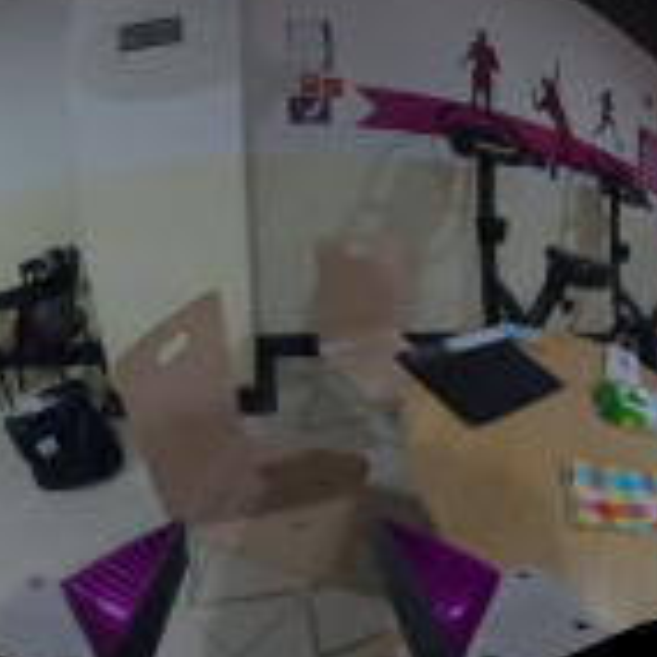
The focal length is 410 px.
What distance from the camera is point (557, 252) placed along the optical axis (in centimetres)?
132.7

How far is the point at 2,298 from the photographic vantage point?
46.54 inches

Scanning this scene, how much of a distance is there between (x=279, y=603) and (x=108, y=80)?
77.93 inches

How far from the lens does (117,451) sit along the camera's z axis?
1503 mm

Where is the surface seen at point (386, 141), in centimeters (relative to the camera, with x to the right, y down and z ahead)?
(31.7, -97.1, 192.4)

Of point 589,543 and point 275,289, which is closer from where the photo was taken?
point 589,543

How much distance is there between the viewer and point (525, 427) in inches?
26.04

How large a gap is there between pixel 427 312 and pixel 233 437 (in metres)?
1.664

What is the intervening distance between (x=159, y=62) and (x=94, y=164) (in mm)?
476

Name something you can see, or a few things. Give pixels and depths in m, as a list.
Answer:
- dark desk [2,298]: 1.182 m
- wooden table [552,404]: 0.728 m
- wooden chair [266,552]: 0.803 m

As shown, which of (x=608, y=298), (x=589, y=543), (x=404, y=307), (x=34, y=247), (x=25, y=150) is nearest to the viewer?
(x=589, y=543)

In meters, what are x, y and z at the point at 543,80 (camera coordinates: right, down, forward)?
(1.350, -1.539, 1.815)

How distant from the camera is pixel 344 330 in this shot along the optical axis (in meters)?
1.605

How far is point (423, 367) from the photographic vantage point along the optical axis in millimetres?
799

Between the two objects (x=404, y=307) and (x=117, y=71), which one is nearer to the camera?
(x=117, y=71)

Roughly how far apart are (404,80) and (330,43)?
417mm

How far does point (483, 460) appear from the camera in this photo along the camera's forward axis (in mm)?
587

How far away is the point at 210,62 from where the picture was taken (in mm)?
1207
